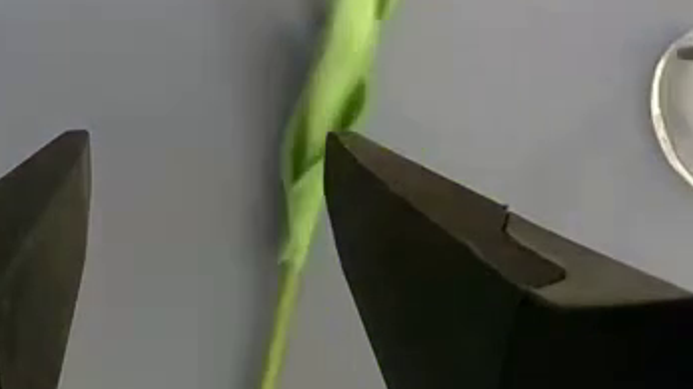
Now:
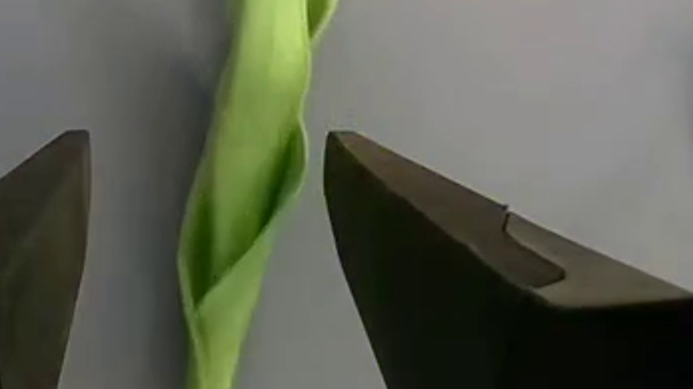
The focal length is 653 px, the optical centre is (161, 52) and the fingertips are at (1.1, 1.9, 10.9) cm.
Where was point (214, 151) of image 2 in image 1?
[308, 99]
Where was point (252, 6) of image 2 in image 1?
[340, 4]
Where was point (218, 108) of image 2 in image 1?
[312, 70]
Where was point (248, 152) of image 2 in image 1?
[329, 101]
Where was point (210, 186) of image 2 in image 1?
[302, 125]
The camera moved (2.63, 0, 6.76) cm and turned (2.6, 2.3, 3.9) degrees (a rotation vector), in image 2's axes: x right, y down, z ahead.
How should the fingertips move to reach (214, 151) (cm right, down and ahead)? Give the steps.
Same point in image 1: (308, 99)
Lens distortion: small
Without the rotation = (308, 99) rotated by (-2.6, -2.3, -3.9) degrees = (285, 119)
Disparity in x = 285 - 214 = 71 px
Pixels from centre = 285 - 161 = 124 px
Depth = (focal length * move right - pixels from centre * move ahead) / disparity = (653 * 2.63 - 124 * 6.76) / 71 = (1717.39 - 838.24) / 71 = 879.15 / 71 = 12.4 cm
Right of the camera = (x - centre x) * depth / focal length = (214 - 161) * 12.4 / 653 = 1.0 cm
Down from the camera = (y - centre y) * depth / focal length = (151 - 52) * 12.4 / 653 = 1.9 cm
Offset = (right, down, depth) - fingertips = (1.0, 1.9, 12.4) - (1.1, 1.9, 10.9) = (-0.1, 0.0, 1.5) cm
Between the fingers? maybe
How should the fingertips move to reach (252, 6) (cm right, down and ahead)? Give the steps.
Same point in image 1: (340, 4)
Lens distortion: small
Without the rotation = (340, 4) rotated by (-2.6, -2.3, -3.9) degrees = (309, 23)
Disparity in x = 309 - 252 = 57 px
Pixels from centre = 309 - 161 = 148 px
Depth = (focal length * move right - pixels from centre * move ahead) / disparity = (653 * 2.63 - 148 * 6.76) / 57 = (1717.39 - 1000.48) / 57 = 716.91 / 57 = 12.6 cm
Right of the camera = (x - centre x) * depth / focal length = (252 - 161) * 12.6 / 653 = 1.8 cm
Down from the camera = (y - centre y) * depth / focal length = (6 - 52) * 12.6 / 653 = -0.9 cm
Offset = (right, down, depth) - fingertips = (1.8, -0.9, 12.6) - (1.1, 1.9, 10.9) = (0.7, -2.8, 1.7) cm
Between the fingers? no
